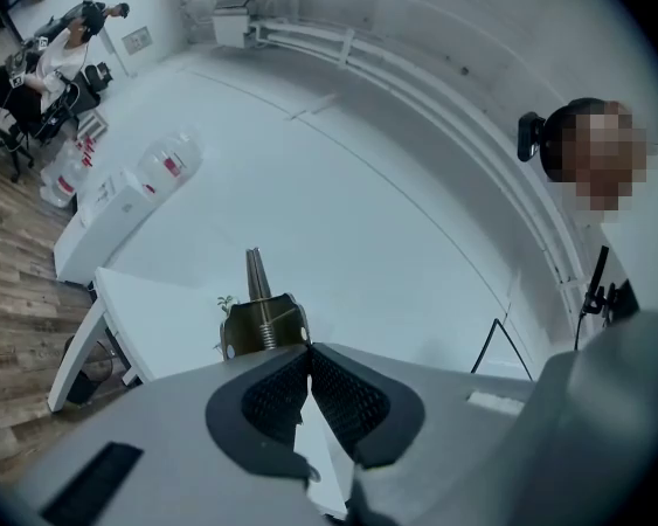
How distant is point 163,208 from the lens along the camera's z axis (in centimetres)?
85.0

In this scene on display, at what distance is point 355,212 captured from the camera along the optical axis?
109.5 centimetres

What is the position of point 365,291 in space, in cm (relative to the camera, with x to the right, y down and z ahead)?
(20.3, 16.1, 98.4)

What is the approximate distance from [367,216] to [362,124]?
1.00 metres

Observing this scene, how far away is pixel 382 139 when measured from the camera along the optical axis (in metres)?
1.34

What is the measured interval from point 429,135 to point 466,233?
989mm

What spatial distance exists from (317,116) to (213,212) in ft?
4.03

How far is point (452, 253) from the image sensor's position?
117.4 centimetres

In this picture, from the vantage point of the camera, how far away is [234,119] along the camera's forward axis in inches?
44.21

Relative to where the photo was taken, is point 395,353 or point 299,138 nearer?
point 395,353

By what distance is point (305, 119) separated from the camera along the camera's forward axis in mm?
1237

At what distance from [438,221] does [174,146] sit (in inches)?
74.67

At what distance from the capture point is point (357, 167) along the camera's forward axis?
1192mm

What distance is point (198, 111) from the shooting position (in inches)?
42.88

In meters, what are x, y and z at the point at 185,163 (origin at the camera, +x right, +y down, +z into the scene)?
(-0.949, -0.664, 0.848)

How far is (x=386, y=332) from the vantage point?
0.95m

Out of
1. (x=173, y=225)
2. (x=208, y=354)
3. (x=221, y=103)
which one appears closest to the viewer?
(x=208, y=354)

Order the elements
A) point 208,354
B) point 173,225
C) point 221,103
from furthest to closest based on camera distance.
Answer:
point 221,103
point 173,225
point 208,354

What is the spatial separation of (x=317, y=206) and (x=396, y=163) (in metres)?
0.82

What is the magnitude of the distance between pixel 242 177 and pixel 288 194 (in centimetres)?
34.5

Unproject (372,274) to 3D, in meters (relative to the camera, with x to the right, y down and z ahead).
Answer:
(0.250, 0.065, 1.016)

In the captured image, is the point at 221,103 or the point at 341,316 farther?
the point at 221,103
